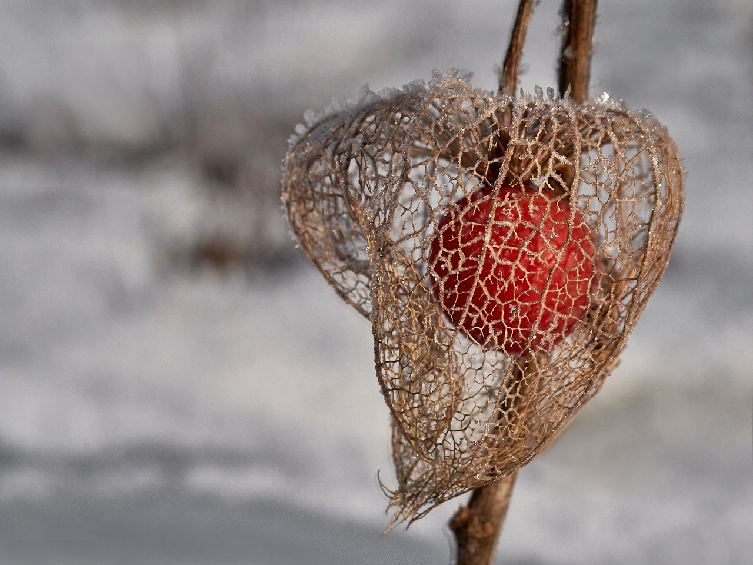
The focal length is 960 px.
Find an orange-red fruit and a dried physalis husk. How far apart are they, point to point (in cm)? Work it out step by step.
Orange-red fruit: at (514, 268), depth ≈ 8.0 cm
Dried physalis husk: at (406, 289), depth ≈ 8.4 cm
Offset across the image ≈ 0.9 cm
Depth offset = 8.4 − 8.0 = 0.4 cm
Distance = √(offset across the image² + depth offset²) = √(0.9² + 0.4²) = 1.0 cm
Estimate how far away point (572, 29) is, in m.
0.10
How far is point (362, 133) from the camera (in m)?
0.09
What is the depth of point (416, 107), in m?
0.08
